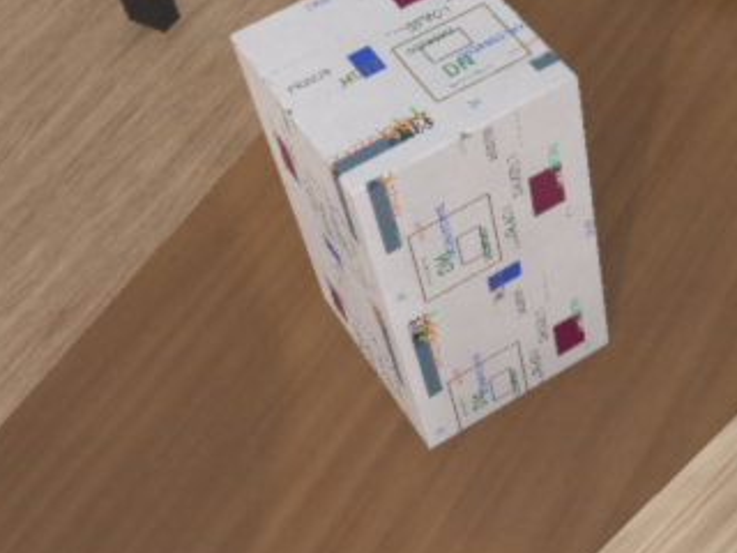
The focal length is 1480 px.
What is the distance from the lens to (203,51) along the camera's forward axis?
1.91 metres

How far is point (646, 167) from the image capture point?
1.697 ft

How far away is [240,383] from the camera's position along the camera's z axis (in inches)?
19.47

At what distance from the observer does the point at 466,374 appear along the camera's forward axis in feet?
1.47

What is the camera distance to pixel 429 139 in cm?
37.5

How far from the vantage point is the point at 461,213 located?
1.295ft

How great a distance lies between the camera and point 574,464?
17.76 inches
